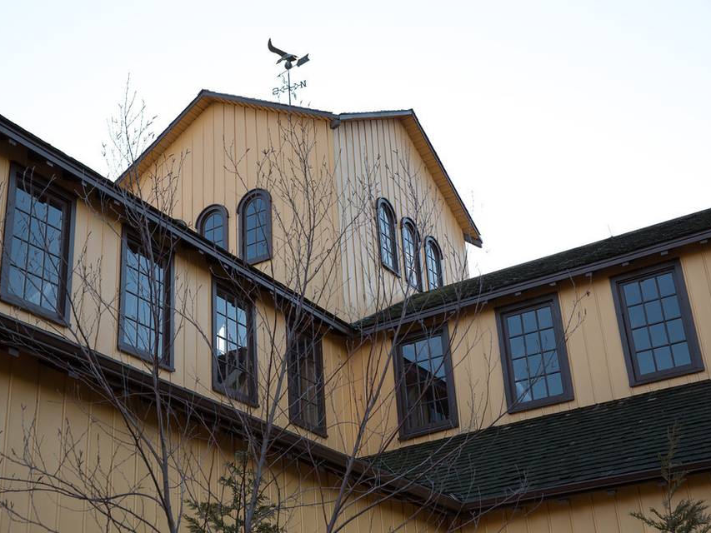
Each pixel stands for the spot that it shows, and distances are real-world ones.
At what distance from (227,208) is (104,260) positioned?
7.46 metres

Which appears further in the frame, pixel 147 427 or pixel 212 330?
pixel 212 330

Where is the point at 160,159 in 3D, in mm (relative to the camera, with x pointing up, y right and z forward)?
(2321, -4226, 20390)

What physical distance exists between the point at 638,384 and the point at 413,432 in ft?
11.6

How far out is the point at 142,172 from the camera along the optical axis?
65.6 feet

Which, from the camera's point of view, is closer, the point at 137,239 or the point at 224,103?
the point at 137,239

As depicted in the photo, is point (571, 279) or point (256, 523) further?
point (571, 279)

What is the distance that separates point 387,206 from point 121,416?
10294mm

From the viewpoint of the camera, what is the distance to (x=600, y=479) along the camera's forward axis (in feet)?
36.9

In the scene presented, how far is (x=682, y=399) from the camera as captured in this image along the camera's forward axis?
12.5 meters

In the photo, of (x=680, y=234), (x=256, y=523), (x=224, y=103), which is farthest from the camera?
(x=224, y=103)

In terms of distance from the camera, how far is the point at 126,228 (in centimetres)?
1131

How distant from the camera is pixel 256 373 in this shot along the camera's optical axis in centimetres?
1104

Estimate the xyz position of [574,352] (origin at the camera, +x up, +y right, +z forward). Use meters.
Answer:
(-1.27, 3.23, 13.98)

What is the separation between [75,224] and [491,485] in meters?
6.03

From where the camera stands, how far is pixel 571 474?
11683 millimetres

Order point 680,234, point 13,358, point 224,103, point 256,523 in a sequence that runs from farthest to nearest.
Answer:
point 224,103
point 680,234
point 13,358
point 256,523

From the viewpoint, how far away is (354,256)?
57.4 ft

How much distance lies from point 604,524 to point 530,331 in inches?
142

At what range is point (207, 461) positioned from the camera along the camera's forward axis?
32.1ft

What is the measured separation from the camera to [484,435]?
1393cm

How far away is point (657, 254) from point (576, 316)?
145cm

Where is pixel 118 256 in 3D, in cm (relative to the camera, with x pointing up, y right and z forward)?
(12, -279, 1108)
